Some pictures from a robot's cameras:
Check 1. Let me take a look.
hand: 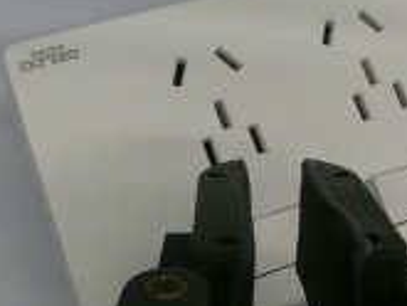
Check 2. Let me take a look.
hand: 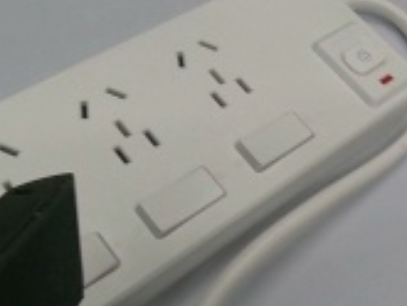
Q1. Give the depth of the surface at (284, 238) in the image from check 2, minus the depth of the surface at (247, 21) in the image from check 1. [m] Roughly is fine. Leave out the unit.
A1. 0.04

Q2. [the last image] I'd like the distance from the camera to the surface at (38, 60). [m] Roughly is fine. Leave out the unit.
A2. 0.24

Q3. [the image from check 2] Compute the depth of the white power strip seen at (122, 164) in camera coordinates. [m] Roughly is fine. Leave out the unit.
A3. 0.19

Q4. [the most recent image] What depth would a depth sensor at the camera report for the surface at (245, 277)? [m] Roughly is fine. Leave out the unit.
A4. 0.18

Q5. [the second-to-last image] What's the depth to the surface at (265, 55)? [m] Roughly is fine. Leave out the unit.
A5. 0.15

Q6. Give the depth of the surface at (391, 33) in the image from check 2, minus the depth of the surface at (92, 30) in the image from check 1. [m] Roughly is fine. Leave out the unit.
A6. 0.12

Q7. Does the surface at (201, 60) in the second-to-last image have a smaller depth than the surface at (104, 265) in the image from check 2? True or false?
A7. True

